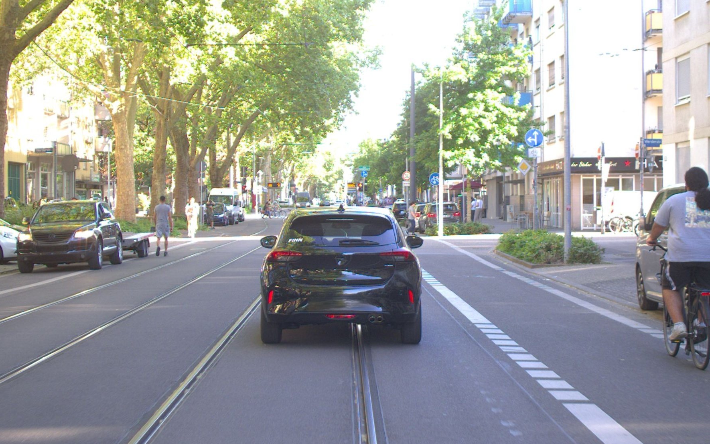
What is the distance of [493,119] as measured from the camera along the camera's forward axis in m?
61.8

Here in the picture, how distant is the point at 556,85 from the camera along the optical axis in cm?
7303

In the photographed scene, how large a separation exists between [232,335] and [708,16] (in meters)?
29.8

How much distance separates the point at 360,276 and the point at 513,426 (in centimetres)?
440

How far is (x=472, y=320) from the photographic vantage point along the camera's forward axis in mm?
17882

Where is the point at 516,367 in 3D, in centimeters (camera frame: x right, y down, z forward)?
(149, 134, 1273)

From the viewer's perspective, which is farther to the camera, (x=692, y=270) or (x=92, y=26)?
(x=92, y=26)

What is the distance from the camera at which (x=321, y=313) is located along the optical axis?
13.3m

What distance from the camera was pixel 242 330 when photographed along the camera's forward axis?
1619 cm

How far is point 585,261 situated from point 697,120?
11456mm

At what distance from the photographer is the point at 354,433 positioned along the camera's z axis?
9073 millimetres

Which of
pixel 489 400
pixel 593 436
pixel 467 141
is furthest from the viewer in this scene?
pixel 467 141

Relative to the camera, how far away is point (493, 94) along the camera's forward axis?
62646 mm

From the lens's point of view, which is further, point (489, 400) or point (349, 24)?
point (349, 24)

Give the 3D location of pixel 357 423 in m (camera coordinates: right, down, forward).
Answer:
(0.02, 1.39, 9.57)

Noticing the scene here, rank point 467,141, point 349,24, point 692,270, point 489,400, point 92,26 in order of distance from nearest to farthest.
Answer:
1. point 489,400
2. point 692,270
3. point 92,26
4. point 467,141
5. point 349,24

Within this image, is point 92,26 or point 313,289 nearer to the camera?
point 313,289

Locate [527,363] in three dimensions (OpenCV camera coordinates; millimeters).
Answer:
(1664, 1353, 13299)

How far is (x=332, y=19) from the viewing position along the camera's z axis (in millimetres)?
69845

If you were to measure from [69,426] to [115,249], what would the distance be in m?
23.9

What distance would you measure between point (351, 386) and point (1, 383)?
2959mm

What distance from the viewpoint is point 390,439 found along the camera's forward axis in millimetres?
8835

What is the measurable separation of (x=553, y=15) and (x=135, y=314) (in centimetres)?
5767
